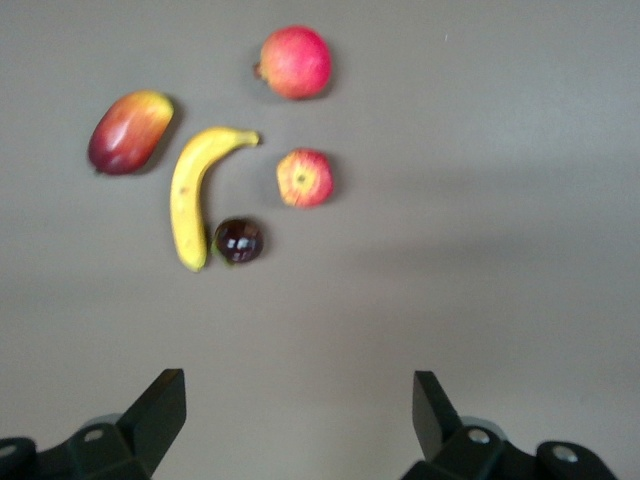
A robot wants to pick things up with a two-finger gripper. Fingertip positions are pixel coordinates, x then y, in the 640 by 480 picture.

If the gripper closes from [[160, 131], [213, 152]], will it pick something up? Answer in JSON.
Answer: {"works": false, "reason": "finger_hits_object"}

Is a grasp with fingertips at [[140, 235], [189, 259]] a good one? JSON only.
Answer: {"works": false, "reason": "finger_hits_object"}

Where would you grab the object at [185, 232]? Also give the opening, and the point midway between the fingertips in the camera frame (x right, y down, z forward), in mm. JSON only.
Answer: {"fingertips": [[168, 168], [219, 193]], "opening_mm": 71, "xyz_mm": [-166, -81, 495]}

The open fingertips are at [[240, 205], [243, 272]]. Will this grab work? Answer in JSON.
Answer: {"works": true}

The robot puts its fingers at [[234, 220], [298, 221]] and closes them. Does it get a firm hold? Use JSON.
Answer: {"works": false, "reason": "finger_hits_object"}

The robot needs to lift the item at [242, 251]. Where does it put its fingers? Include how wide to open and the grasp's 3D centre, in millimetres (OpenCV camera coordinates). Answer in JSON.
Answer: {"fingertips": [[219, 214], [261, 263]], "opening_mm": 81, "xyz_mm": [-106, -6, 497]}

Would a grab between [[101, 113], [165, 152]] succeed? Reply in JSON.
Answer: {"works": true}

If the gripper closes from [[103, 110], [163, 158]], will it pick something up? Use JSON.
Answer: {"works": true}

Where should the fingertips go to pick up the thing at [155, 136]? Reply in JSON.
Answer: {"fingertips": [[101, 114], [163, 157]]}

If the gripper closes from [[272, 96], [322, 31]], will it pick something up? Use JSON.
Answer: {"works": true}

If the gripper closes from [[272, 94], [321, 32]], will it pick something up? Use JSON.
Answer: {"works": true}

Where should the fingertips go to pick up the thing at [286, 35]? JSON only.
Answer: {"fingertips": [[266, 90], [324, 32]]}

